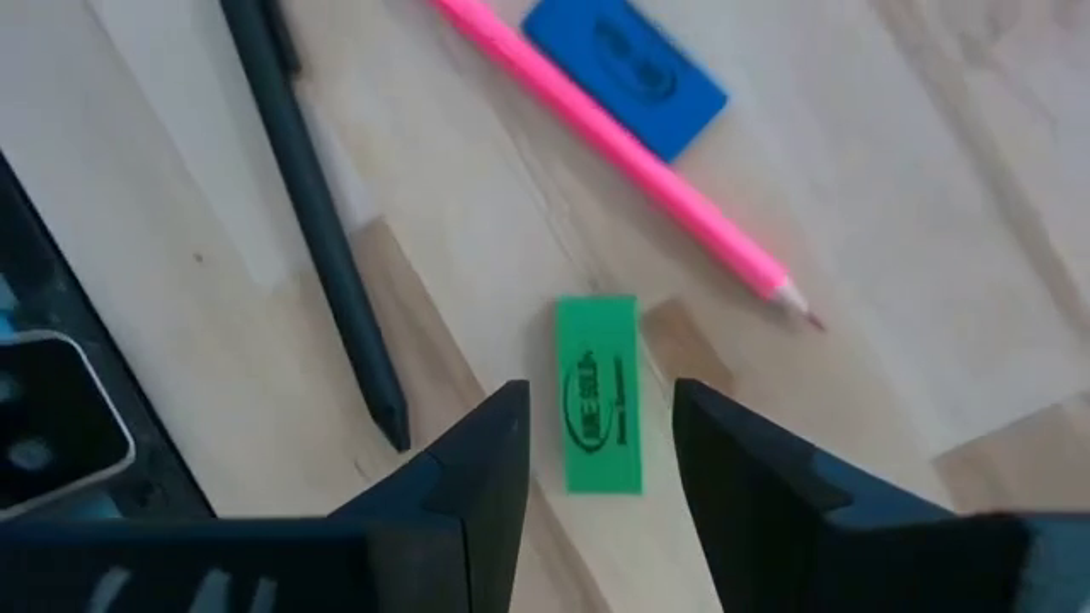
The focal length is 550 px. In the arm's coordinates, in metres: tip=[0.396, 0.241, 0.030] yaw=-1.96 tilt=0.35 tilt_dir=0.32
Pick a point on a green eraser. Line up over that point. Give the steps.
Green eraser: at (598, 397)
Going straight down, the gripper lands at: (625, 373)
Error right in the image: about -0.006 m
Error up in the image: about -0.007 m
Image right, in the arm's axes = (cos(yaw), sin(yaw)) = (cos(-1.96), sin(-1.96)) = (-0.379, -0.925)
Image up, in the arm's axes = (-sin(yaw), cos(yaw)) = (0.925, -0.379)
Move = error right * image right + error up * image up = -0.006 * (-0.379, -0.925) + (-0.007) * (0.925, -0.379) = (-0.004, 0.008) m
New position = tip + move = (0.396, 0.241) + (-0.004, 0.008) = (0.392, 0.249) m
Length of the move = sqrt((-0.004)^2 + 0.008^2) = 0.009 m
Already lined up (within 0.02 m)? 0.009 < 0.02, so yes
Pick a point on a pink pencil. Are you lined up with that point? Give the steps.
Pink pencil: at (622, 152)
Going straight down, the gripper lands at: (625, 373)
Error right in the image: about -0.001 m
Error up in the image: about 0.053 m
Image right, in the arm's axes = (cos(yaw), sin(yaw)) = (cos(-1.96), sin(-1.96)) = (-0.379, -0.925)
Image up, in the arm's axes = (-sin(yaw), cos(yaw)) = (0.925, -0.379)
Move = error right * image right + error up * image up = -0.001 * (-0.379, -0.925) + 0.053 * (0.925, -0.379) = (0.049, -0.019) m
New position = tip + move = (0.396, 0.241) + (0.049, -0.019) = (0.445, 0.222) m
Length of the move = sqrt(0.049^2 + (-0.019)^2) = 0.053 m
Lined up (within 0.02 m)? 0.053 >= 0.02, so no
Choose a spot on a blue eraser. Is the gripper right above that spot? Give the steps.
Blue eraser: at (622, 72)
Going straight down, the gripper lands at: (625, 373)
Error right in the image: about -0.002 m
Error up in the image: about 0.071 m
Image right, in the arm's axes = (cos(yaw), sin(yaw)) = (cos(-1.96), sin(-1.96)) = (-0.379, -0.925)
Image up, in the arm's axes = (-sin(yaw), cos(yaw)) = (0.925, -0.379)
Move = error right * image right + error up * image up = -0.002 * (-0.379, -0.925) + 0.071 * (0.925, -0.379) = (0.066, -0.025) m
New position = tip + move = (0.396, 0.241) + (0.066, -0.025) = (0.462, 0.216) m
Length of the move = sqrt(0.066^2 + (-0.025)^2) = 0.071 m
Lined up (within 0.02 m)? 0.071 >= 0.02, so no
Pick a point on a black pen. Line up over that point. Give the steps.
Black pen: at (315, 222)
Going straight down, the gripper lands at: (625, 373)
Error right in the image: about -0.080 m
Error up in the image: about 0.036 m
Image right, in the arm's axes = (cos(yaw), sin(yaw)) = (cos(-1.96), sin(-1.96)) = (-0.379, -0.925)
Image up, in the arm's axes = (-sin(yaw), cos(yaw)) = (0.925, -0.379)
Move = error right * image right + error up * image up = -0.080 * (-0.379, -0.925) + 0.036 * (0.925, -0.379) = (0.064, 0.060) m
New position = tip + move = (0.396, 0.241) + (0.064, 0.060) = (0.460, 0.301) m
Length of the move = sqrt(0.064^2 + 0.060^2) = 0.088 m
Already lined up (within 0.02 m)? 0.088 >= 0.02, so no
